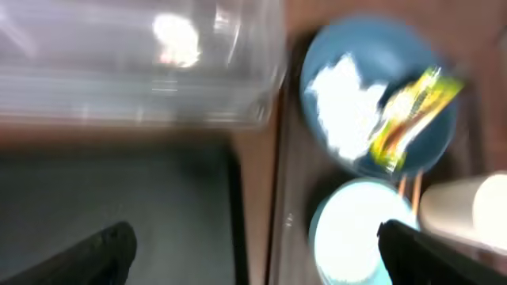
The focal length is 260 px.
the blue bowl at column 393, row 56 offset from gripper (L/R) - 18.5 centimetres right
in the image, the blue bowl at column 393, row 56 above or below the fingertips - above
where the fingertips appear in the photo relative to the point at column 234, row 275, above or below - above
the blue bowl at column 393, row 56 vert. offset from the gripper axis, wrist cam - 2.6 centimetres up
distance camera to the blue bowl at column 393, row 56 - 34.1 centimetres
